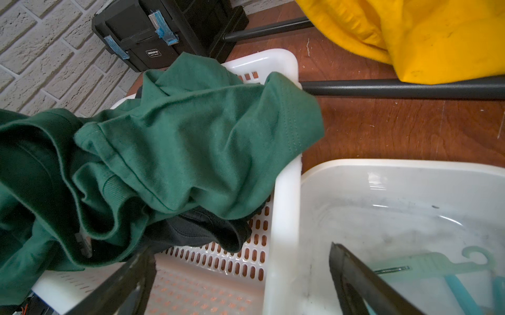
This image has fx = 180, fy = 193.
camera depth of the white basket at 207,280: 201 mm
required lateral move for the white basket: Left
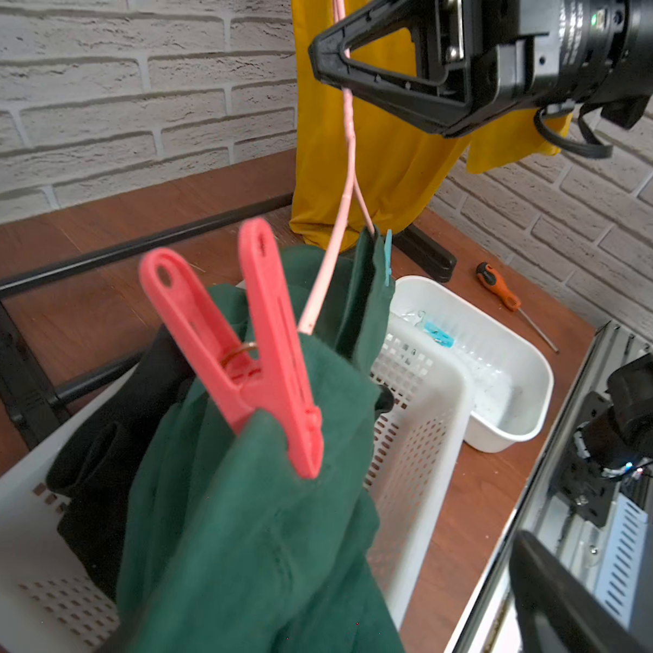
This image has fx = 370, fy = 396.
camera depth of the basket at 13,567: 222 mm
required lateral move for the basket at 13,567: Left
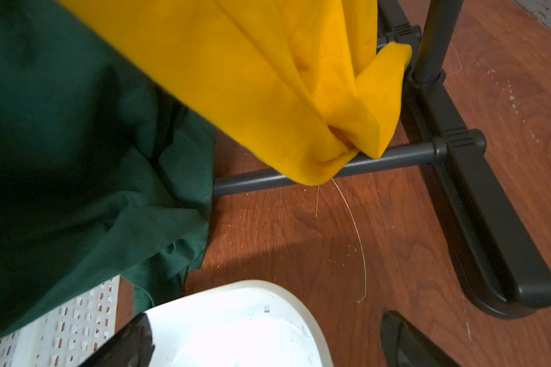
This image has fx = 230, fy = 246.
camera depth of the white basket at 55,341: 170 mm
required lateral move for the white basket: Left
